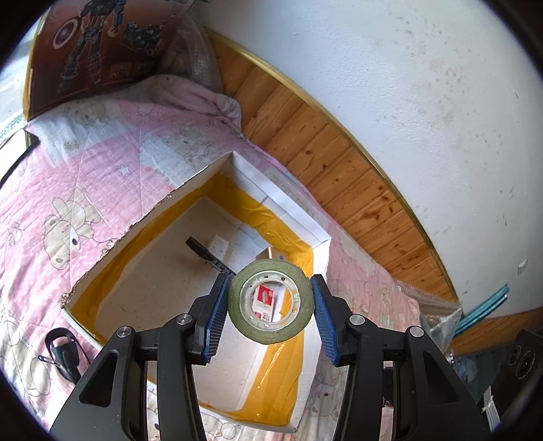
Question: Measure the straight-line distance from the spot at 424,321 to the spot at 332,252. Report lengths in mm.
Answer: Around 787 mm

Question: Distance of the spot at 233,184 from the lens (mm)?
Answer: Around 340 mm

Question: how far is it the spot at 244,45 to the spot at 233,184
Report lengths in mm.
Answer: Around 475 mm

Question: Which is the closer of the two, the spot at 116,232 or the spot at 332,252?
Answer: The spot at 116,232

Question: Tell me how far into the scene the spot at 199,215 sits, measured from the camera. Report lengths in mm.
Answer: Around 354 mm

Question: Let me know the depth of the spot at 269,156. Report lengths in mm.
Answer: Around 632 mm

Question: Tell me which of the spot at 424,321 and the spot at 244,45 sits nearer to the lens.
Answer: The spot at 244,45

